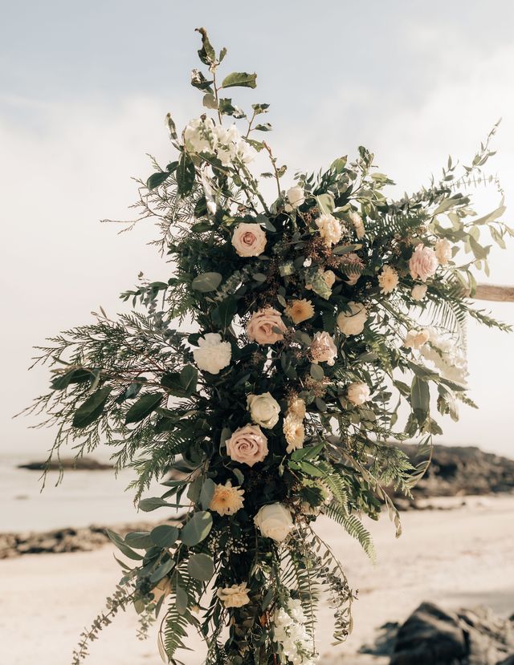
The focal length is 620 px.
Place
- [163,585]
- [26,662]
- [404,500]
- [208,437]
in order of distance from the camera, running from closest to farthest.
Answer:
[163,585] → [208,437] → [26,662] → [404,500]

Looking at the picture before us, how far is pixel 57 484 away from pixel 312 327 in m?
0.71

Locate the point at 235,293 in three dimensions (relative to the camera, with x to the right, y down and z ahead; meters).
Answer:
(-0.05, -0.09, 1.41)

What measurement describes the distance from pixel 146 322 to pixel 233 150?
0.45m

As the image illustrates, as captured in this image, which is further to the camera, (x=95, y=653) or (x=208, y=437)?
(x=95, y=653)

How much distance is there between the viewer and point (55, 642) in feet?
12.6

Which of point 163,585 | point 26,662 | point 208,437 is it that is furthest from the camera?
point 26,662

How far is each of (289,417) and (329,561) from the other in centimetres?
35

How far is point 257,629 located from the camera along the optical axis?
137 centimetres

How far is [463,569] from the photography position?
5.21 metres

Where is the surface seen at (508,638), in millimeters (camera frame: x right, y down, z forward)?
(1347, 1637, 3314)

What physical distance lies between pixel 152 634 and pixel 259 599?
3427 millimetres

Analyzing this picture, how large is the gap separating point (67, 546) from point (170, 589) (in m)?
4.70

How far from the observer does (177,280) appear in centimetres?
147

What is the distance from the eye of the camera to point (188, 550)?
128 cm

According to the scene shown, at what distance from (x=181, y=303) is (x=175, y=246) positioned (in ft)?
0.49

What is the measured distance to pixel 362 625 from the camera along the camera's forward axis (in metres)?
3.89

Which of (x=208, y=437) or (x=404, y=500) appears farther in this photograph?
(x=404, y=500)

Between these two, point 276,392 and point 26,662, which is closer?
point 276,392

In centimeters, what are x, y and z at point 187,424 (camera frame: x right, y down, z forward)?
(-15, 20, 137)

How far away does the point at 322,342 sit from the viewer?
4.52ft

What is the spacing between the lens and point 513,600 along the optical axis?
4.55m

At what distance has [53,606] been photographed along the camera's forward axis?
174 inches
